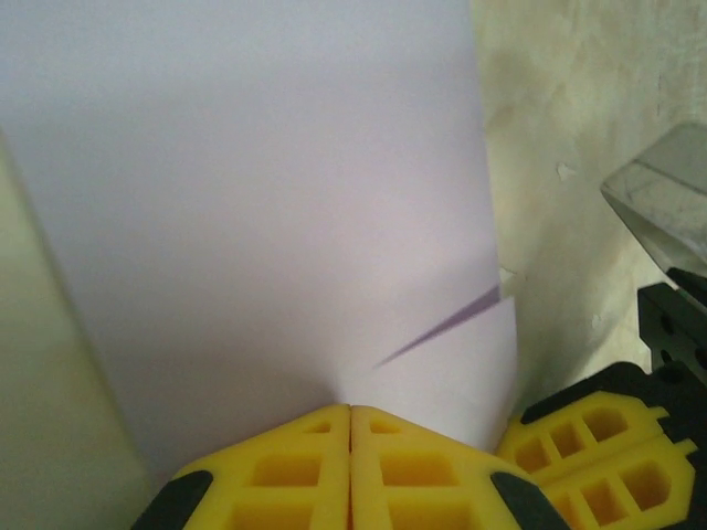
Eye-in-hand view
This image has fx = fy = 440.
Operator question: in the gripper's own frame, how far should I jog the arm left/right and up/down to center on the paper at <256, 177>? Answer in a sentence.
It's 0.017 metres to the left and 0.052 metres up.
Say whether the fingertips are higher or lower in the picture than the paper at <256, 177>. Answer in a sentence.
The fingertips are lower in the picture.
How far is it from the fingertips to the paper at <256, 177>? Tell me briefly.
Around 0.056 metres to the paper at <256, 177>.
